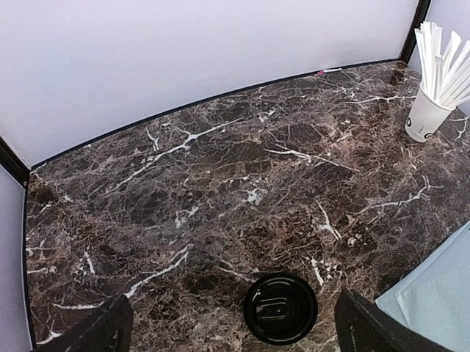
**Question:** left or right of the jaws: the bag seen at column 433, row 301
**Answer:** That's right.

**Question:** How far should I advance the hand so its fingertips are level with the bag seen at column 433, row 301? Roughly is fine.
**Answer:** Something like 10 centimetres.

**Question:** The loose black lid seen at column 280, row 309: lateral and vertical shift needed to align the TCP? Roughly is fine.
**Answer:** Go 6 centimetres right and 17 centimetres down.

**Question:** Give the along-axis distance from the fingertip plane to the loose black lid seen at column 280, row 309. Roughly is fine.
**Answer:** Estimated 12 centimetres.

